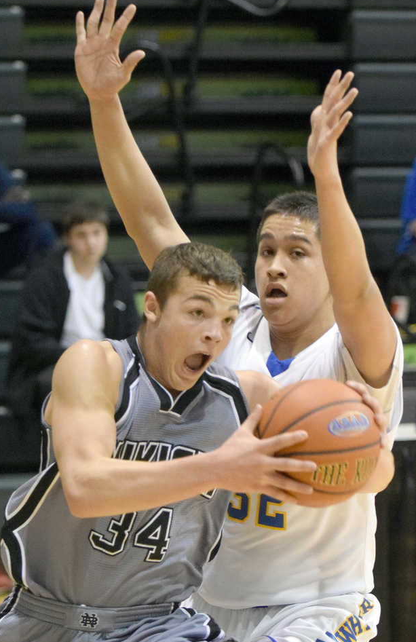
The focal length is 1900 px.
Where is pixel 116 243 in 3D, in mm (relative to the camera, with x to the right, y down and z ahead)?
(-718, -609, 14920)

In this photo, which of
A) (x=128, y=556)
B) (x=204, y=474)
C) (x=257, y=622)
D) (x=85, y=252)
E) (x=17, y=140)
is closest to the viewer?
(x=204, y=474)

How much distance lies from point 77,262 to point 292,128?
417 cm

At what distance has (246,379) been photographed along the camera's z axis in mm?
5407

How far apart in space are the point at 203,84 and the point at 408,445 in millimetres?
7285

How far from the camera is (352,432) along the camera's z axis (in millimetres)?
4497

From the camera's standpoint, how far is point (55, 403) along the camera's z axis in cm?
467

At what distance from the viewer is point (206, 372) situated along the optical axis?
17.4 feet

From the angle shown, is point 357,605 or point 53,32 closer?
point 357,605

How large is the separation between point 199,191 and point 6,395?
394 centimetres

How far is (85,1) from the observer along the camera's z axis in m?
14.5

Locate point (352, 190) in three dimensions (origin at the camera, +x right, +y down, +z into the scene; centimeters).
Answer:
(112, -101, 1473)

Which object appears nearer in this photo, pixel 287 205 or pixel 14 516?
pixel 14 516

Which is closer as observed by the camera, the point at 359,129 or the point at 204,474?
the point at 204,474

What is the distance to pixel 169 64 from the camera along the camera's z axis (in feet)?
46.2

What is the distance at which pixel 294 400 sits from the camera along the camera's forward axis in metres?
4.57

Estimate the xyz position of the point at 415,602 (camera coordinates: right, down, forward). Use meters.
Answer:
(0.93, 1.26, 8.56)

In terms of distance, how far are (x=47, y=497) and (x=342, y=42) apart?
10.8m

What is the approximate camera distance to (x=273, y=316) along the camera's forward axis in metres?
5.91

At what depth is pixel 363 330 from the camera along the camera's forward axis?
17.3 ft

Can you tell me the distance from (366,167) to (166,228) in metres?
8.98

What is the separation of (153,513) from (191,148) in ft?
34.5

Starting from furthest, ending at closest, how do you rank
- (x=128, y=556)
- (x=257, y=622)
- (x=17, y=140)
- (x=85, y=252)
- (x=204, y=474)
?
(x=17, y=140)
(x=85, y=252)
(x=257, y=622)
(x=128, y=556)
(x=204, y=474)
